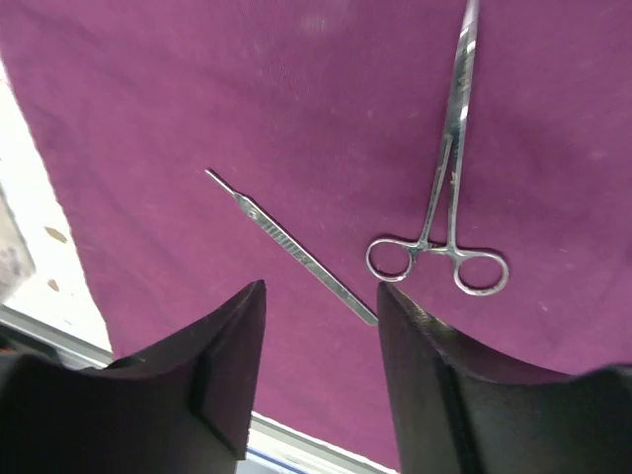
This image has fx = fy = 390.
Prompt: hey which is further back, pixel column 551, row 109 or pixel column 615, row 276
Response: pixel column 615, row 276

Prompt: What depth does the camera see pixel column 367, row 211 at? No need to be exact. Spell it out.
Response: seven inches

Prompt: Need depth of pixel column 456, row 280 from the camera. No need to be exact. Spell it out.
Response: seven inches

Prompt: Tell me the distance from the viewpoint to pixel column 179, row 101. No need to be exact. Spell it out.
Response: six inches

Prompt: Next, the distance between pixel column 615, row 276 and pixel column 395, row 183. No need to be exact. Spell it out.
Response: four inches

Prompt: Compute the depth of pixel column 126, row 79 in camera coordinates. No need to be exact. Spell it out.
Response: six inches

